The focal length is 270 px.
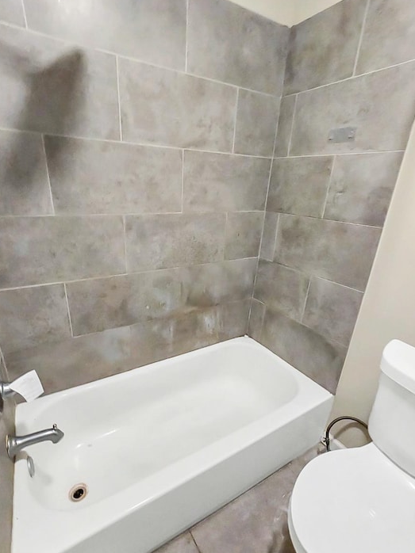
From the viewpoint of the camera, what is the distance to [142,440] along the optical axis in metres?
1.42

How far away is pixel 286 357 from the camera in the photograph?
1.71 metres

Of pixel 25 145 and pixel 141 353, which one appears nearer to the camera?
pixel 25 145

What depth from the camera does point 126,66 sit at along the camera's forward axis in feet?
3.67

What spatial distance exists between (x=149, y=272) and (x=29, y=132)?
0.73m

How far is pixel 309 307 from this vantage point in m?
1.51

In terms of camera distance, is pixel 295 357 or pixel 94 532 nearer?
pixel 94 532

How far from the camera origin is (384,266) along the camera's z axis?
3.89ft

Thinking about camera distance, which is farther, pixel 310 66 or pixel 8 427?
pixel 310 66

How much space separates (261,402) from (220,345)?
1.45 ft

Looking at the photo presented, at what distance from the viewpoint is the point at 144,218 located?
1323 mm

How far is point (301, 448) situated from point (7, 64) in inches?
81.3

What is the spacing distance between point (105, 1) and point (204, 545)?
2.11 m

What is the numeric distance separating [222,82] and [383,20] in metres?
0.65

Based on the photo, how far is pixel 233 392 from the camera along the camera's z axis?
1.79 metres

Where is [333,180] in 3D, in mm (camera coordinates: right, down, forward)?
(594, -448, 1320)

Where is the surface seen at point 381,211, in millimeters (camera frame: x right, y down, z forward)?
(729, -269, 1172)

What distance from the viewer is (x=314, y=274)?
1.46 metres

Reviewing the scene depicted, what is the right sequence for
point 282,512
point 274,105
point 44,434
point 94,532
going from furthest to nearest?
point 274,105 → point 282,512 → point 44,434 → point 94,532

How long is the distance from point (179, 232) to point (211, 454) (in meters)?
1.03

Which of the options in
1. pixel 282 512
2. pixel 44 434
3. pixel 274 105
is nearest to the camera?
pixel 44 434

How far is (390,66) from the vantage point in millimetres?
1091

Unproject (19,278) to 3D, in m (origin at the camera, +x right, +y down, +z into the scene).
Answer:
(-0.77, 0.01, 1.11)
